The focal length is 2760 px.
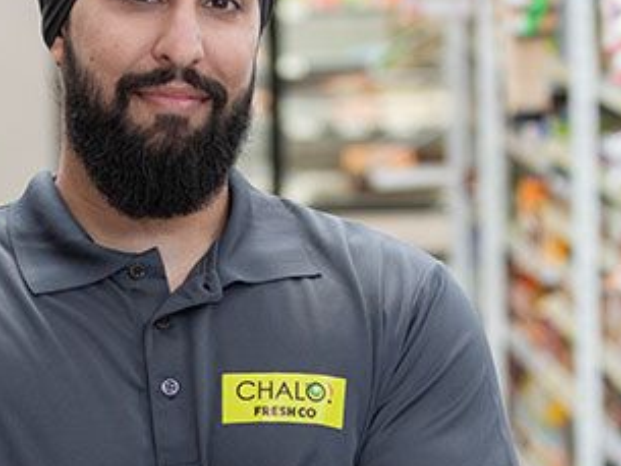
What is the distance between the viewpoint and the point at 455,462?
2663 mm

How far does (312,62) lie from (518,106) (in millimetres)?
2802

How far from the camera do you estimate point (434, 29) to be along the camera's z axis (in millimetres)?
10461

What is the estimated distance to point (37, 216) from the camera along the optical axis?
105 inches

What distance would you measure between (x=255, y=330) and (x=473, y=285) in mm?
6847

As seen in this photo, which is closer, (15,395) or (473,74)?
(15,395)

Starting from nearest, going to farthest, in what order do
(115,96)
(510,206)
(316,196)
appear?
(115,96) → (510,206) → (316,196)

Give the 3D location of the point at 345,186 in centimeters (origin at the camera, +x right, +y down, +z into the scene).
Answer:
(13, -18, 1067)

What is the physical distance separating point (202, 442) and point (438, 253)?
7981 millimetres

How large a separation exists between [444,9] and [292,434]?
6141 millimetres

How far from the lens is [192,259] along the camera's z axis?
2.68 m

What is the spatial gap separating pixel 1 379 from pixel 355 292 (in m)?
0.36

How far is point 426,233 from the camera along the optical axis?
10.4 metres

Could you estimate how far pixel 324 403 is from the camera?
2631mm

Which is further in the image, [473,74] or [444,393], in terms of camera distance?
[473,74]

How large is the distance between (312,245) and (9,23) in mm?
8724

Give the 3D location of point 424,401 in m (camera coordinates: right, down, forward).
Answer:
(0.11, 0.16, 2.69)

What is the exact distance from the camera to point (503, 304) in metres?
8.87

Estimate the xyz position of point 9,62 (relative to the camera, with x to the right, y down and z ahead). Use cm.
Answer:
(-124, -71, 1136)

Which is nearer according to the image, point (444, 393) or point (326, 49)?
point (444, 393)

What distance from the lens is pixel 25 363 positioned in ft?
8.46

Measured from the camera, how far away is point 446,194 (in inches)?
418

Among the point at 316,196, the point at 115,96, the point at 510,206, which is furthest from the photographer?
the point at 316,196
